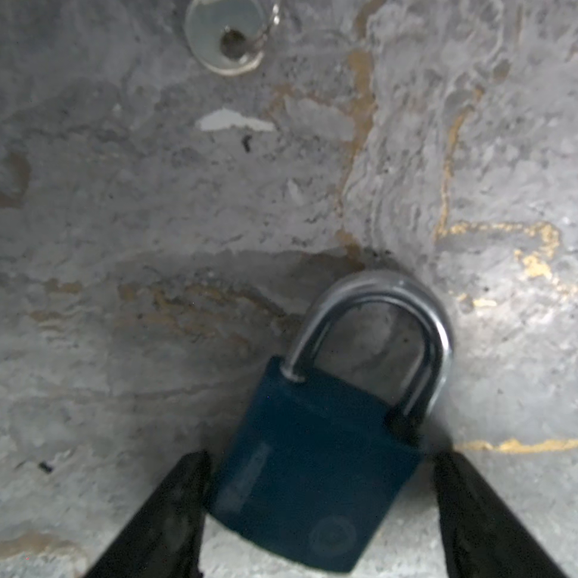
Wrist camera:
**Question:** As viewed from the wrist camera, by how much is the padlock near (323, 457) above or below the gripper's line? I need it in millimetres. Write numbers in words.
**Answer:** Nineteen millimetres up

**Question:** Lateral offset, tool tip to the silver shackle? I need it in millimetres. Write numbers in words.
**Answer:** Eleven millimetres to the right

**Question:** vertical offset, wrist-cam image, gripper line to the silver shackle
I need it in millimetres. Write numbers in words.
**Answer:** Forty-seven millimetres up

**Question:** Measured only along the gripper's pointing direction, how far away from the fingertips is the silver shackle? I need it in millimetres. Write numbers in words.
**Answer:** Seven millimetres

